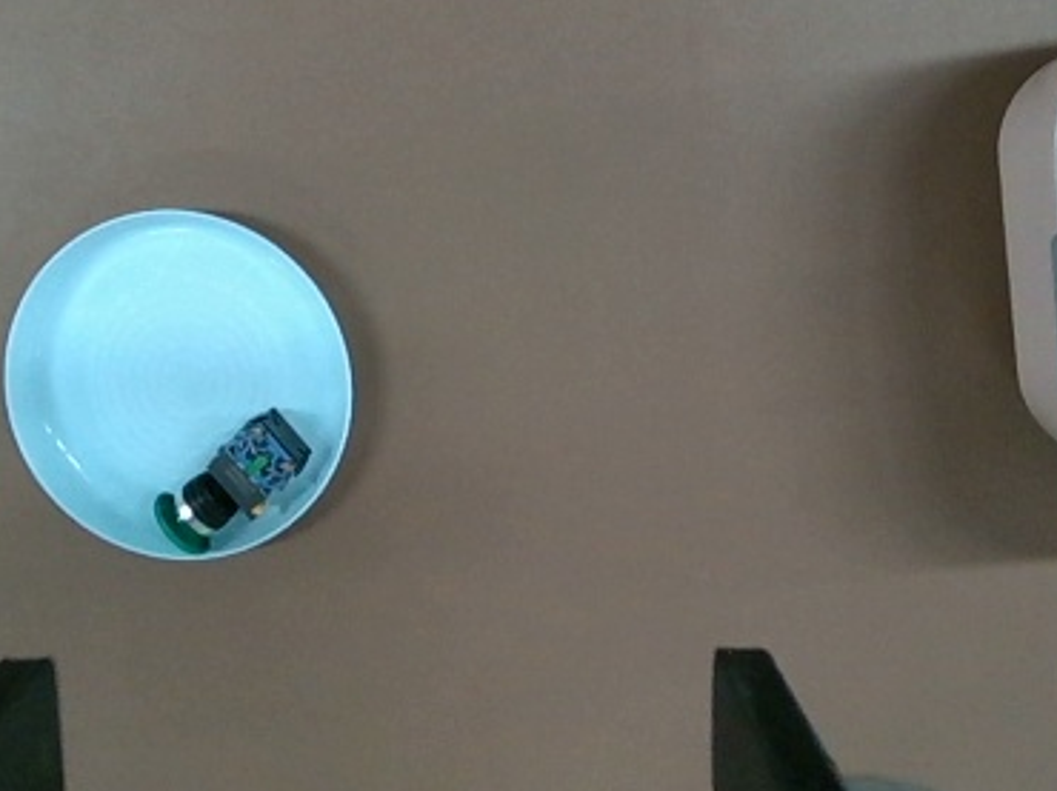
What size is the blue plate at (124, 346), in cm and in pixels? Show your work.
Physical size ≈ 18.3 cm
Opposite edges: (179, 209), (179, 558)
Size in pixels = 558 - 209 = 349 px
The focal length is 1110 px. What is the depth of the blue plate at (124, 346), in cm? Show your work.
Depth = focal length * physical size / size in pixels = 1110 * 18.3 / 349 = 58.2 cm
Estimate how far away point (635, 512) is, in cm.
57.8
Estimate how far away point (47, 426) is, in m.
0.595
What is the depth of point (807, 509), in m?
0.569
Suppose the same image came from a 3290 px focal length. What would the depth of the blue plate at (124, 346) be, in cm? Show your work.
Depth = focal length * physical size / size in pixels = 3290 * 18.3 / 349 = 172.5 cm
